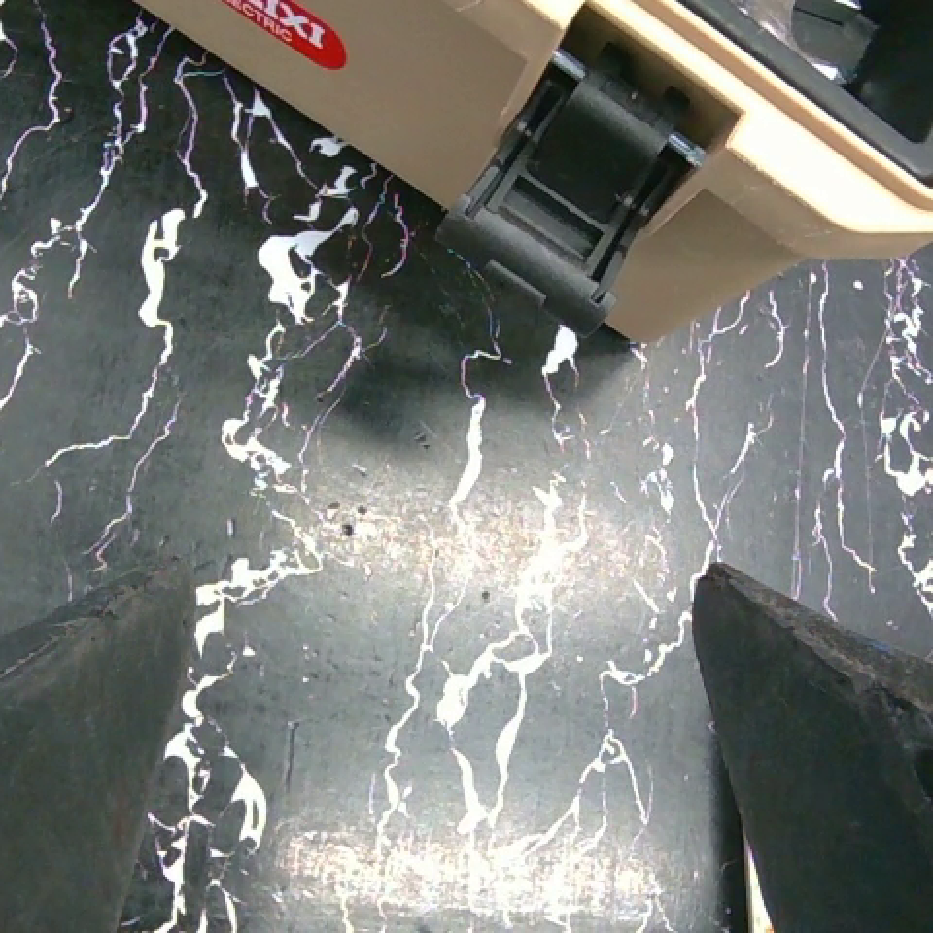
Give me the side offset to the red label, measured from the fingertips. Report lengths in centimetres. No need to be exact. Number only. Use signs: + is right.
-5
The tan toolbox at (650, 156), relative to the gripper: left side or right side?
right
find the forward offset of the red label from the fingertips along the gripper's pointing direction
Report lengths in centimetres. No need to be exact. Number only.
24
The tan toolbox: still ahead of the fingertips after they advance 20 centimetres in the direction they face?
No.
